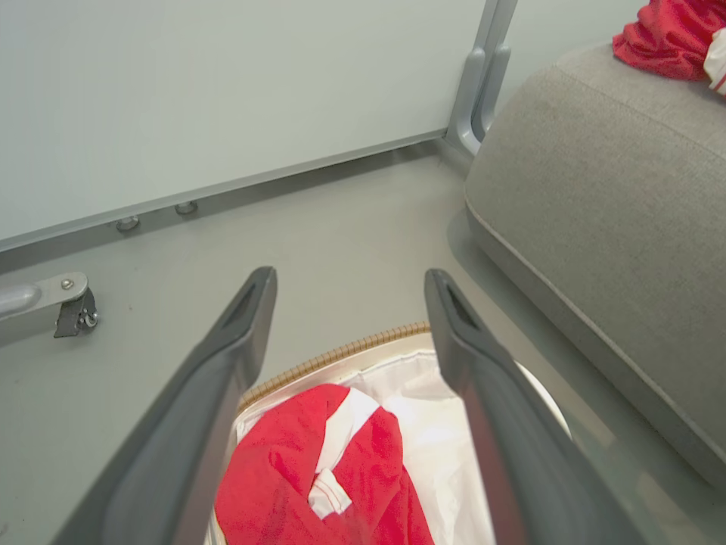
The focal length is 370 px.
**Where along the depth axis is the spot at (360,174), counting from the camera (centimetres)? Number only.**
78.0

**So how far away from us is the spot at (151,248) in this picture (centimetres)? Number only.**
60.4

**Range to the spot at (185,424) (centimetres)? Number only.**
6.1

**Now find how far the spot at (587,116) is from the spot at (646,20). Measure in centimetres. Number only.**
11.3

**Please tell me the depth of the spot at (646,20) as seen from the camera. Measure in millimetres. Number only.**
374

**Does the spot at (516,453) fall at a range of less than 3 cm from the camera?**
No

